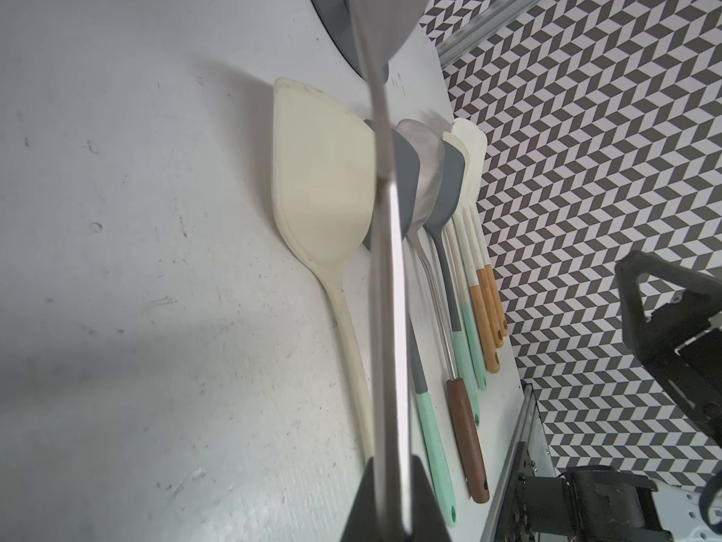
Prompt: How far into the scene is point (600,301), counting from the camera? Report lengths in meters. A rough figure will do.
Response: 0.58 meters

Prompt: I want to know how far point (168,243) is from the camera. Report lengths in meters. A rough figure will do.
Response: 0.14 meters

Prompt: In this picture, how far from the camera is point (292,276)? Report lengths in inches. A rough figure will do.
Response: 8 inches

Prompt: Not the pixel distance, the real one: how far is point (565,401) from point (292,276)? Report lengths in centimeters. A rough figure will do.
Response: 70 centimeters

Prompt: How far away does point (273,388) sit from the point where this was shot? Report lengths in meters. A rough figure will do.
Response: 0.16 meters

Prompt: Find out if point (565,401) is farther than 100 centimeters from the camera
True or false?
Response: false

